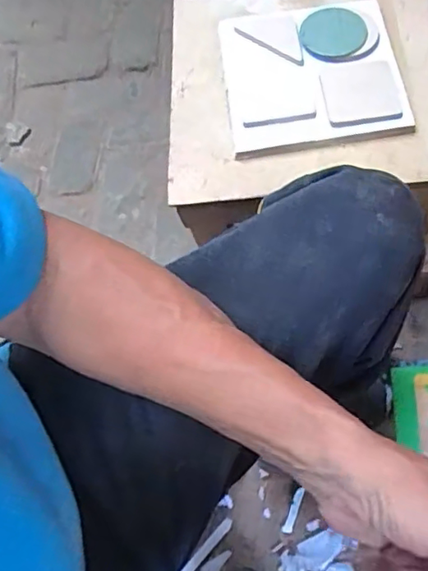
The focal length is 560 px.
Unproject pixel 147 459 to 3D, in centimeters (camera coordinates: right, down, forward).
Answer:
(-4.1, 11.9, 41.5)

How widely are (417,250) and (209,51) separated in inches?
18.65

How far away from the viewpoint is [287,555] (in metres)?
0.792

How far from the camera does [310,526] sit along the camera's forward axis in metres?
0.794

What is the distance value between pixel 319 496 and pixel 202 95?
512 millimetres

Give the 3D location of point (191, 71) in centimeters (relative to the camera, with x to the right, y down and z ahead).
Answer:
(-2.2, -27.3, 70.8)

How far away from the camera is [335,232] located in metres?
0.352

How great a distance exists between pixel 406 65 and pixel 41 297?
51.5 cm

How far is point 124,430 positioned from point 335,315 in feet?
0.564

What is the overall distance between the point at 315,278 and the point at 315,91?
0.354 m

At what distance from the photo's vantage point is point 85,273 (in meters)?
0.359

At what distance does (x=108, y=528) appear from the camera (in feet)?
1.355

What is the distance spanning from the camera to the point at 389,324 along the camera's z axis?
1.321ft

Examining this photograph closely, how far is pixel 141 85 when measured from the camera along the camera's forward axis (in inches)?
47.12

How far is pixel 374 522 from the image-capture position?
0.293 m

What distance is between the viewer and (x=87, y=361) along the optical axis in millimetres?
366

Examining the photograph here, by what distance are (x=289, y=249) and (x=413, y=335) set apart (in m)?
0.589

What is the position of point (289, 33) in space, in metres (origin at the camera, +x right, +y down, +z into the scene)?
(0.096, -0.314, 0.670)
